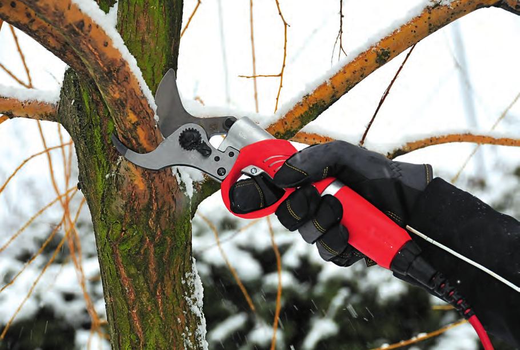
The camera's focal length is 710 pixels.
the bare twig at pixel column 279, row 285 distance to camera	802 mm
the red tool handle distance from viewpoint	611 mm
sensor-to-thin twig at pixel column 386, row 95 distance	722 mm
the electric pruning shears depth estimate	641 mm
